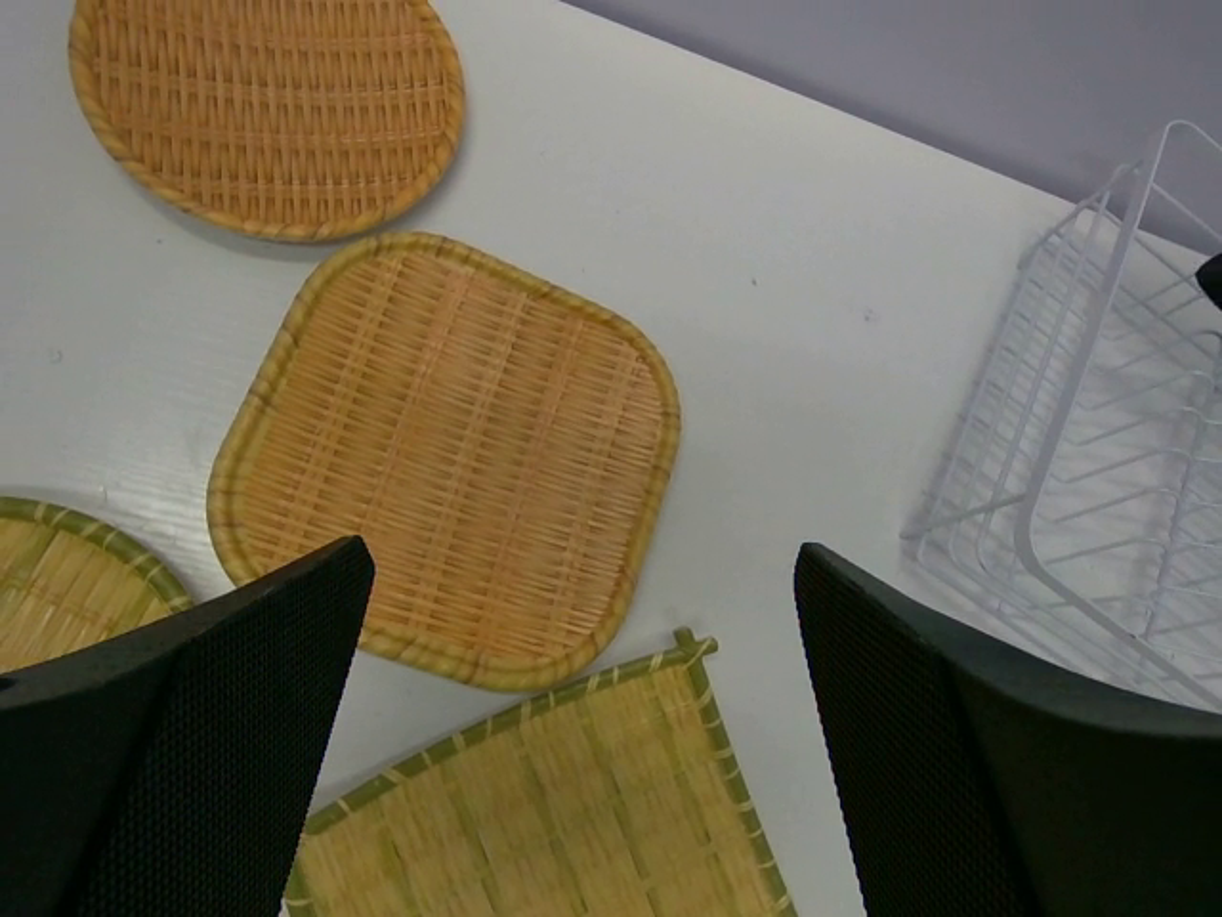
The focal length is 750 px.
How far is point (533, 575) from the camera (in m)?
0.37
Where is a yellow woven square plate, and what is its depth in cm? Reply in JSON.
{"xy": [554, 812], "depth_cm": 35.4}
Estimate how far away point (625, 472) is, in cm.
38.9
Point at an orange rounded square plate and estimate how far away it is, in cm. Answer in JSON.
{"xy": [449, 459], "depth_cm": 36.9}
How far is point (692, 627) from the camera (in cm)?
39.5
